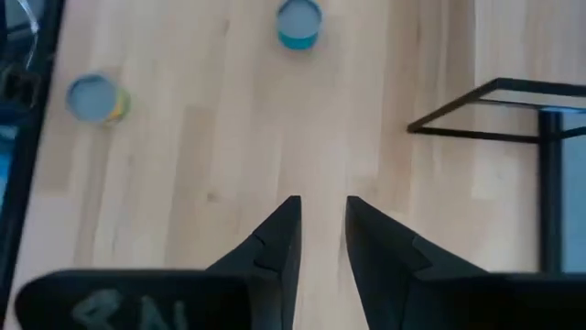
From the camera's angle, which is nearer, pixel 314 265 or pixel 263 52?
pixel 314 265

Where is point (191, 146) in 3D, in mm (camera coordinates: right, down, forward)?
(-141, -23, 412)

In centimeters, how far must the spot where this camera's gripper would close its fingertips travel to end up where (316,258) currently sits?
31.7

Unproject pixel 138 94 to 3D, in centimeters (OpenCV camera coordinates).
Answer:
(-21.9, -9.6, 41.7)

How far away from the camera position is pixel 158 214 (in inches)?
15.72

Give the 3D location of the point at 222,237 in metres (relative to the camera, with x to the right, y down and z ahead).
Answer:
(-0.096, 0.103, 0.400)

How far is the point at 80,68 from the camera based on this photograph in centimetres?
41.6

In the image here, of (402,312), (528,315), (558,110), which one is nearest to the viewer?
(528,315)

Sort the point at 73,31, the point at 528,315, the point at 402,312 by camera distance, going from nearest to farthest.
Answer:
the point at 528,315 < the point at 402,312 < the point at 73,31

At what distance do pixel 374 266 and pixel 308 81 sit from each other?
1.258ft

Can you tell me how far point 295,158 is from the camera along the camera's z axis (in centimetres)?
41.8

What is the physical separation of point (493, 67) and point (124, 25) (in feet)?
1.58

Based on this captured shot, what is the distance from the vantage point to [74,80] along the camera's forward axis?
1.358 feet

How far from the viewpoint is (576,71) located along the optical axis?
29.7 centimetres

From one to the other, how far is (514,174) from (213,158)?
44.2cm

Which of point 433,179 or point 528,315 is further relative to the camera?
point 433,179

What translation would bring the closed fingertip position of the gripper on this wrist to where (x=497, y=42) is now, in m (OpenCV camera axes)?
(0.198, -0.140, 0.186)

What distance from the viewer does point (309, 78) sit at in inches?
17.06

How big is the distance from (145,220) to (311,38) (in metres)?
0.34

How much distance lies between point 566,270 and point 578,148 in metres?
0.18

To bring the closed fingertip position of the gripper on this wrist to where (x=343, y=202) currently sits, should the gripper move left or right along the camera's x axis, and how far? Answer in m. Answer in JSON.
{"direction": "right", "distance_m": 0.062}

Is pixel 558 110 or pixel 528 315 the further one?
pixel 558 110

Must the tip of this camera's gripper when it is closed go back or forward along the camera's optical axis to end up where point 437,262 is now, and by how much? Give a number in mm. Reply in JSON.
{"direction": "back", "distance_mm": 48}

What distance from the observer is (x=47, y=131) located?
0.40 metres

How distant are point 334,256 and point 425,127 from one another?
22.9 cm

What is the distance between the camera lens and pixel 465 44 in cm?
45.3

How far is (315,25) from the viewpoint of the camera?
1.323 ft
